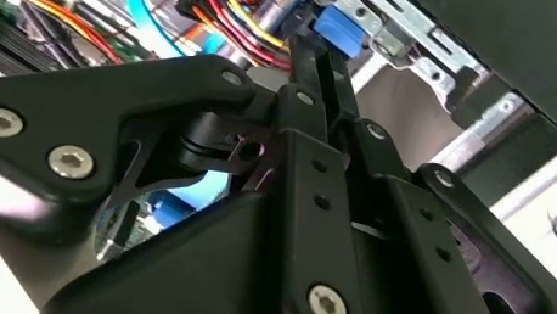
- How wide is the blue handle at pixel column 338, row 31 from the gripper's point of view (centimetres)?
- 1.1 cm
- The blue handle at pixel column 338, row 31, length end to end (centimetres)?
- 1.9 cm
